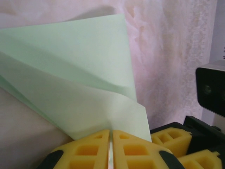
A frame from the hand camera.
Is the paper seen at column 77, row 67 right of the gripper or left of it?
I'm going with left.
